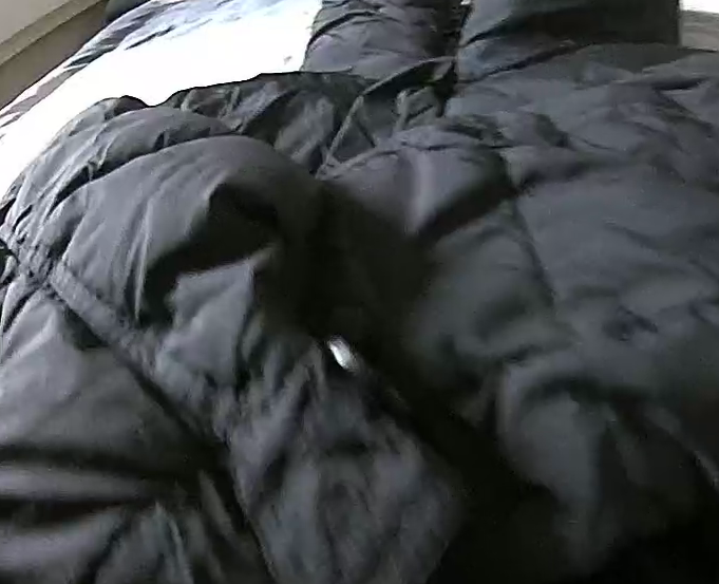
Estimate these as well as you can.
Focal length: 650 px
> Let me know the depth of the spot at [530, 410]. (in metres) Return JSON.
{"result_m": 0.13}
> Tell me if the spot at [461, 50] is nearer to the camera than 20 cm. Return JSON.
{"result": false}
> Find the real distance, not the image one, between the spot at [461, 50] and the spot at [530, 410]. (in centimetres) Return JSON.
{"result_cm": 35}
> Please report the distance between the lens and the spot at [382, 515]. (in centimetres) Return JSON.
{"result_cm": 12}
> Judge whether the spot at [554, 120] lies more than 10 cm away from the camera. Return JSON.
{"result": true}
